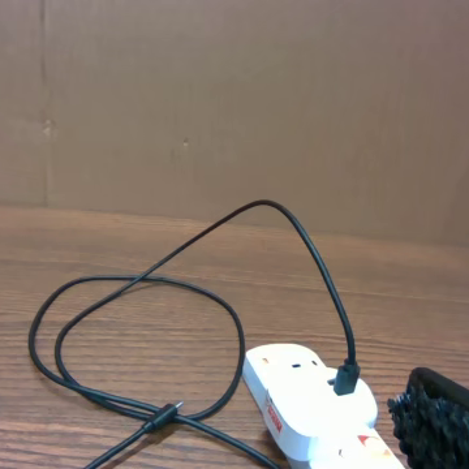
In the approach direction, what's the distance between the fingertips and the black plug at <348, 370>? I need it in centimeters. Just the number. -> 13.5
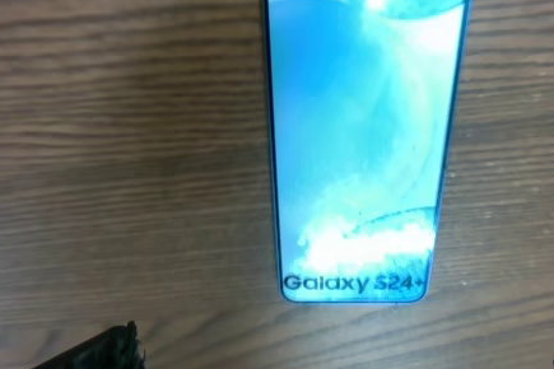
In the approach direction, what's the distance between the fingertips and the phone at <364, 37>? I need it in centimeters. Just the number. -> 9.5
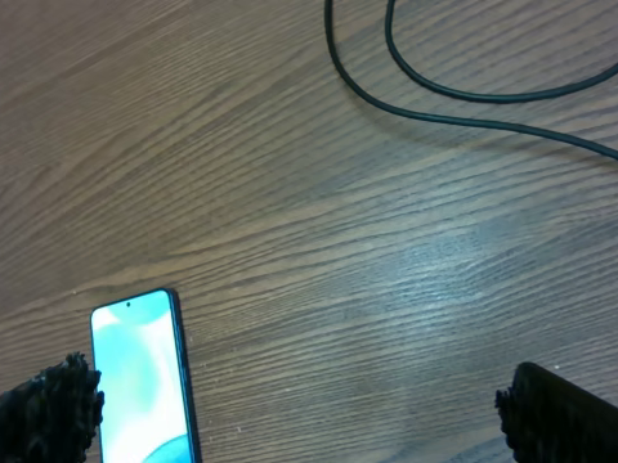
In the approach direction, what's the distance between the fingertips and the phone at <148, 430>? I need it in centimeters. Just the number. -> 12.9
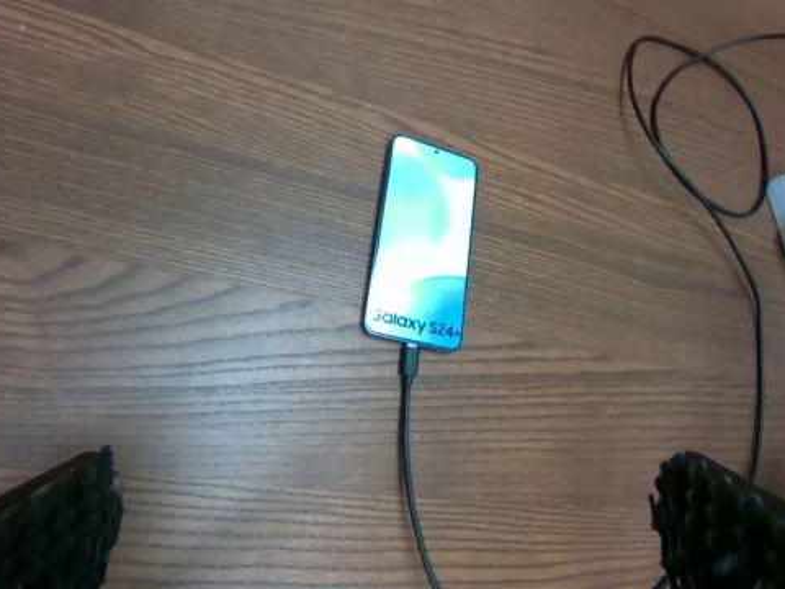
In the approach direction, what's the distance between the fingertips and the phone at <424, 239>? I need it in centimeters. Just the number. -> 29.9
